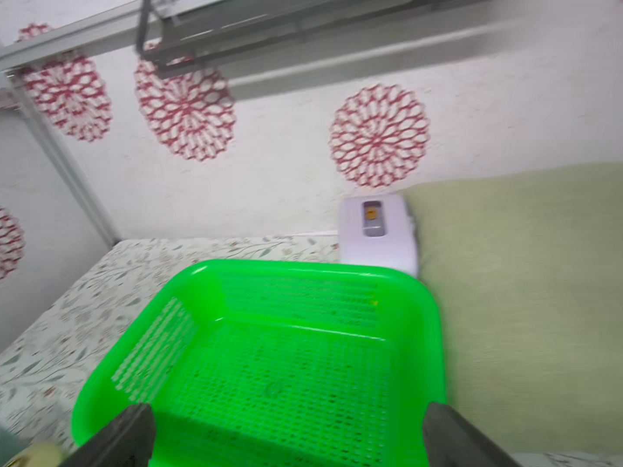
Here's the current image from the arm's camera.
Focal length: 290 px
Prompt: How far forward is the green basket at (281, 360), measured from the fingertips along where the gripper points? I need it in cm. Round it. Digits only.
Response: 25

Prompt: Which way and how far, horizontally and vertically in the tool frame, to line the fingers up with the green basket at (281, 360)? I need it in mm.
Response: left 12 / down 228

